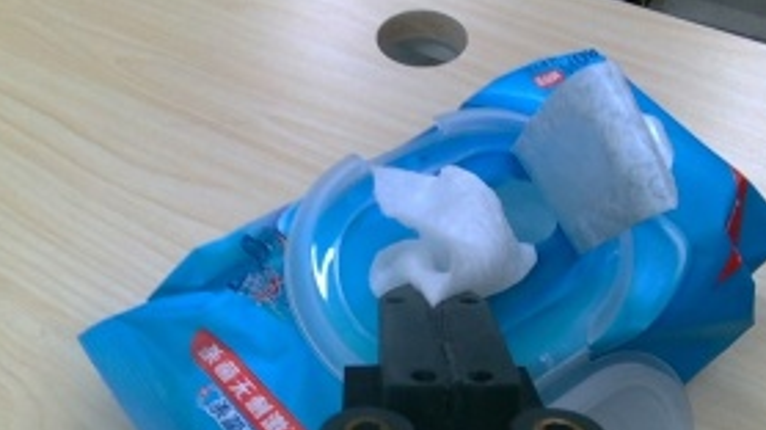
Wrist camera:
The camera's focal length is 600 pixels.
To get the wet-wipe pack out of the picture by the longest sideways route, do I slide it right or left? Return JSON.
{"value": "right"}
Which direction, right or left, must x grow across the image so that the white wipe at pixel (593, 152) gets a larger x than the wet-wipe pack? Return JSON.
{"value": "right"}
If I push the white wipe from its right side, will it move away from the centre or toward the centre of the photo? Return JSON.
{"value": "toward the centre"}
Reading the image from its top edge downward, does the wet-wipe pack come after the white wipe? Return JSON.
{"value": "yes"}
